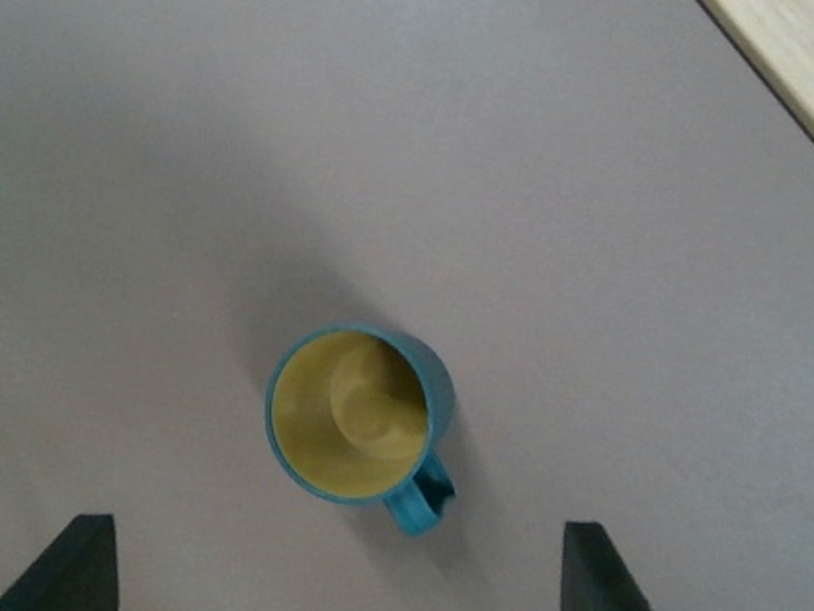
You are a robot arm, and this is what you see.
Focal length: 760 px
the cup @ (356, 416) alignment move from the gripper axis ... left by 0.009 m / down by 0.043 m
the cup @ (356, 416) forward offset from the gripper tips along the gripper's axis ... 0.271 m
